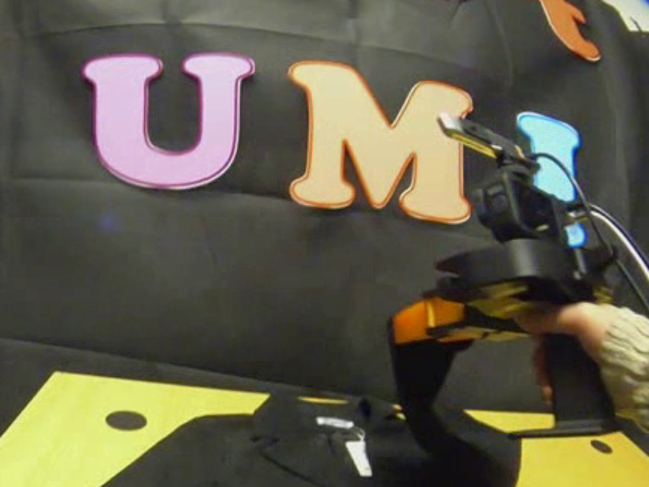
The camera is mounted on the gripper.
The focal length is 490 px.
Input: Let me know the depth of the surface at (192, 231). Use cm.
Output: 83.6 cm
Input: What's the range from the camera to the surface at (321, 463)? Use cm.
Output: 49.6 cm
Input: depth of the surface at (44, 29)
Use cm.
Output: 79.5 cm
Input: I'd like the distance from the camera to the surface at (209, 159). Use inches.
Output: 33.0 in
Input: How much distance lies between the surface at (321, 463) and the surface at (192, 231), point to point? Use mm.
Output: 516 mm
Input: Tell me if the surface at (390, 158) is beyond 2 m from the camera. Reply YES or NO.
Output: NO
